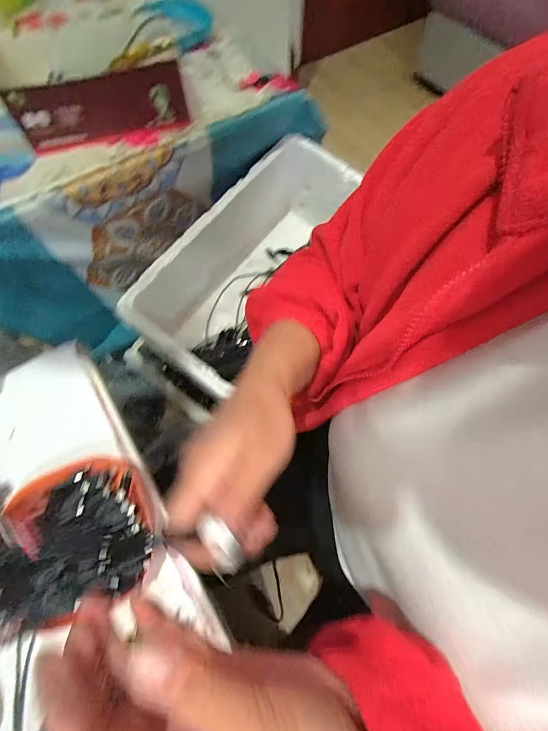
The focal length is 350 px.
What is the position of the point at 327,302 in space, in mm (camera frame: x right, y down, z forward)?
(46, -54, 303)

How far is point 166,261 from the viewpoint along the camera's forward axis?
634mm

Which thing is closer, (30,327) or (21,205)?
(21,205)

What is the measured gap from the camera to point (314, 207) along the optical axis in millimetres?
818

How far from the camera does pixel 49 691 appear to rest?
0.146 meters

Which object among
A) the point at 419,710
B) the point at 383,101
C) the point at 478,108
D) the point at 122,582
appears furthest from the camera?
the point at 383,101

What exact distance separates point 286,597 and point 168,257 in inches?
29.20

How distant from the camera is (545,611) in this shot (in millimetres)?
165

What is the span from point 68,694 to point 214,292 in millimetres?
758

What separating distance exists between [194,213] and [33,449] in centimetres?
54.7

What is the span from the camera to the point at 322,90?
1383 mm

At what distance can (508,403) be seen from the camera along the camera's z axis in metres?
0.171

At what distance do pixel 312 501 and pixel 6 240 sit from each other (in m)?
0.594

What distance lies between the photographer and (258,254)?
2.956 ft

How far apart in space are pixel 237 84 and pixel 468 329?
0.649 metres

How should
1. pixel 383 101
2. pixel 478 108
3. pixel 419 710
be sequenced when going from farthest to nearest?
1. pixel 383 101
2. pixel 478 108
3. pixel 419 710

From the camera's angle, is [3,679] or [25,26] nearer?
[3,679]

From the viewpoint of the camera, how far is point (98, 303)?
75.0cm

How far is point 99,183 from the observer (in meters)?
0.540

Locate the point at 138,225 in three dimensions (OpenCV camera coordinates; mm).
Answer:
(-255, -265, 662)

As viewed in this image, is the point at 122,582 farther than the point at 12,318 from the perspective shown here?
No

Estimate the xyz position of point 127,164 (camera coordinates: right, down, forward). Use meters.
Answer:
(-0.226, -0.311, 0.543)

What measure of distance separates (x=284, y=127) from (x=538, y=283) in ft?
2.215
